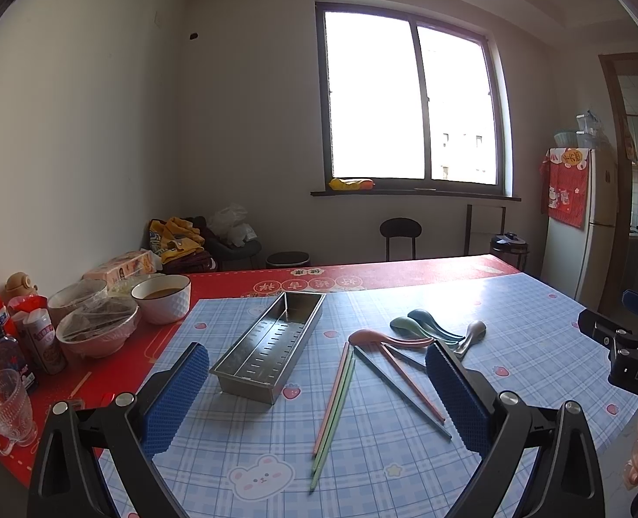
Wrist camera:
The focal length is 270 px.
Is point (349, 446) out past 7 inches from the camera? Yep
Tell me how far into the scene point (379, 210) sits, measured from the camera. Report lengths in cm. 153.7 centimeters
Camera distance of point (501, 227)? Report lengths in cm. 163.0 centimeters
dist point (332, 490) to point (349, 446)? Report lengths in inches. 2.4 inches
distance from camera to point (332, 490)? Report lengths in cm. 18.7 centimeters
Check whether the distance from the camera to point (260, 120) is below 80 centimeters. Nope
